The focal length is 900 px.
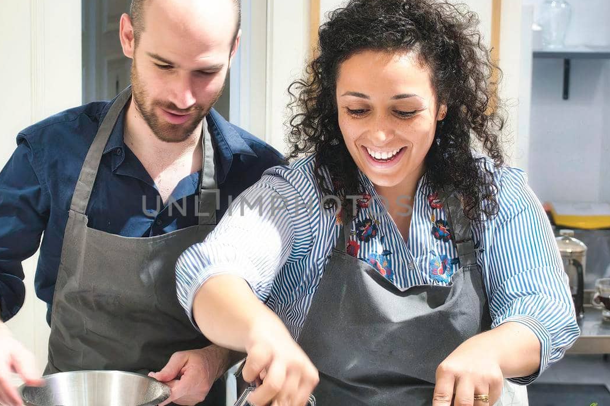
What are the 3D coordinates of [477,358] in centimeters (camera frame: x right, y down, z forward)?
(24, 22, 126)

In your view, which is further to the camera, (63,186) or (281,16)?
(281,16)

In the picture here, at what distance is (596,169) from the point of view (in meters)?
4.38

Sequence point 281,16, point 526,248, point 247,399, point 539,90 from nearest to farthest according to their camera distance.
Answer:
point 247,399 → point 526,248 → point 281,16 → point 539,90

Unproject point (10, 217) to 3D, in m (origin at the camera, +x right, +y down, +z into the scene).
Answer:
(-0.55, 0.03, 1.67)

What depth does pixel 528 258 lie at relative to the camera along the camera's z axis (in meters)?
1.49

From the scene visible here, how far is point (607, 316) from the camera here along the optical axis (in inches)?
115

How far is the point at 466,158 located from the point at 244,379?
607 millimetres

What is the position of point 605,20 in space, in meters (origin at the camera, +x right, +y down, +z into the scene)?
(1.41, -0.86, 4.28)

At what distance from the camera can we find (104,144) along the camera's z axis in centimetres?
167

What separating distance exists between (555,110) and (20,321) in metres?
2.72

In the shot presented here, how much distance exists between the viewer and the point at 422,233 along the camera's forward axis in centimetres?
154

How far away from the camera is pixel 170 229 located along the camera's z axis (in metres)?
1.67

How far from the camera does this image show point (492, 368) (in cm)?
126

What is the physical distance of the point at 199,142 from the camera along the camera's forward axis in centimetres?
175

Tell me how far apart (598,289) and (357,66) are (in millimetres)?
1781

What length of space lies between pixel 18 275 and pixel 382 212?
718 mm

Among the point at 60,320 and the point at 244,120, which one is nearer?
the point at 60,320

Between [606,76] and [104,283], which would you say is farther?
[606,76]

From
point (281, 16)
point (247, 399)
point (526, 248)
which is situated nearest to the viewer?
point (247, 399)

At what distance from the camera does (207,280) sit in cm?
136

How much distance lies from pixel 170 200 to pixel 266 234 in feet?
0.98

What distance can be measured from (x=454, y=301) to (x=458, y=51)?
1.39 feet
